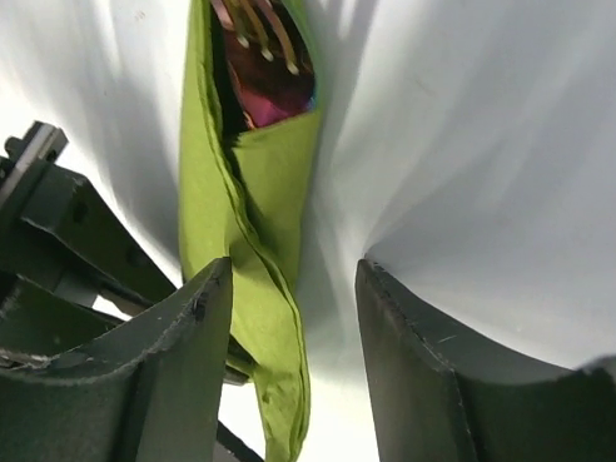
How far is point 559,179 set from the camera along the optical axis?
10.0 cm

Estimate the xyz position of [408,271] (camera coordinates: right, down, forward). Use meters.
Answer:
(0.029, 0.011, 0.142)

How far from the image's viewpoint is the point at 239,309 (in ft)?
0.590

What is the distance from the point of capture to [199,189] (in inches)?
5.92

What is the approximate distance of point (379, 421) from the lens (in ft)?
0.378

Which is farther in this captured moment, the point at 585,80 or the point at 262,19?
the point at 262,19

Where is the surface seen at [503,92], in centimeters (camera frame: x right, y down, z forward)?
(3.9, -2.8, 9.6)

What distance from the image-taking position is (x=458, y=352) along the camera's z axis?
8.0 centimetres

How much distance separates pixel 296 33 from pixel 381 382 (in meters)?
0.080

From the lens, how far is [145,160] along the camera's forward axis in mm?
199

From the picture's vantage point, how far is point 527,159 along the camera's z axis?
0.101m

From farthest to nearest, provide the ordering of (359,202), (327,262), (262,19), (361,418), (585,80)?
1. (361,418)
2. (327,262)
3. (359,202)
4. (262,19)
5. (585,80)

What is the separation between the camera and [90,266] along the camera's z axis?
17.1cm

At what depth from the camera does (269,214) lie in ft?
0.471

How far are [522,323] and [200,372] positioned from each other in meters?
0.081

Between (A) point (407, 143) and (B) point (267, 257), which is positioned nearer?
(A) point (407, 143)

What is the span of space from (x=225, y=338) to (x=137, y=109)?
0.097 meters

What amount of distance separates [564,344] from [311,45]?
95mm

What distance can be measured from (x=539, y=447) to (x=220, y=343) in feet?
0.308

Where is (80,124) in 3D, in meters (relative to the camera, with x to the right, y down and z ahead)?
(-0.103, -0.048, 0.218)

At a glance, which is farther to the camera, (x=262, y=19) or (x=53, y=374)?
(x=262, y=19)

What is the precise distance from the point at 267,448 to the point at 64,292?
0.317 ft

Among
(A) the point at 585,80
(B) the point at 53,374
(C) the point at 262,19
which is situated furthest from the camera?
(C) the point at 262,19
